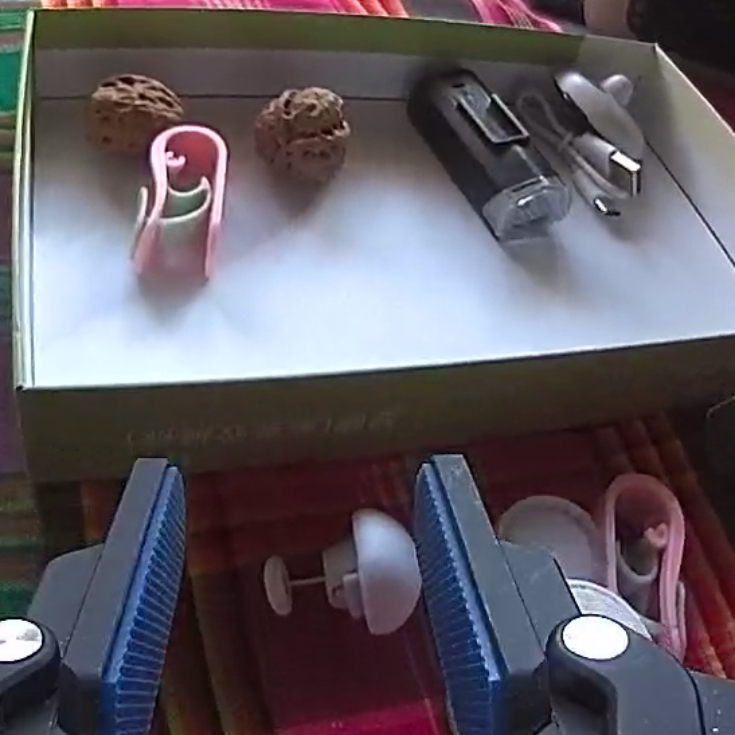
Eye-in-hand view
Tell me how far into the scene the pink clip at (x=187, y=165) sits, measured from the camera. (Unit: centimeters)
23.8cm
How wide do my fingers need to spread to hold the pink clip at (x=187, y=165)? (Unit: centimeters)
2.3cm
